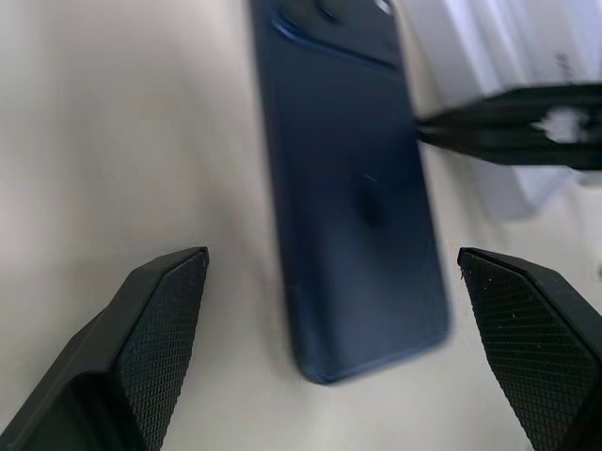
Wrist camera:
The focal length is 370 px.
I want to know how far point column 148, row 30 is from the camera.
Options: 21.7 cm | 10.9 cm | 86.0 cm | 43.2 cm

10.9 cm

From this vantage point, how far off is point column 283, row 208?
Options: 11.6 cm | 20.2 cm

11.6 cm

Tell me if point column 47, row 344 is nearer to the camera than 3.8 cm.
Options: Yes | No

No

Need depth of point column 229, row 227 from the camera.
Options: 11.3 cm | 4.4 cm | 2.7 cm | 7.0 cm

11.3 cm

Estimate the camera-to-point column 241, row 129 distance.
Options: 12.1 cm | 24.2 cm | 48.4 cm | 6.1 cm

12.1 cm

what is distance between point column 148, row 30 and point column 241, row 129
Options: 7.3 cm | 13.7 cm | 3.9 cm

3.9 cm

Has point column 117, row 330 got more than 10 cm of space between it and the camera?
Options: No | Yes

No

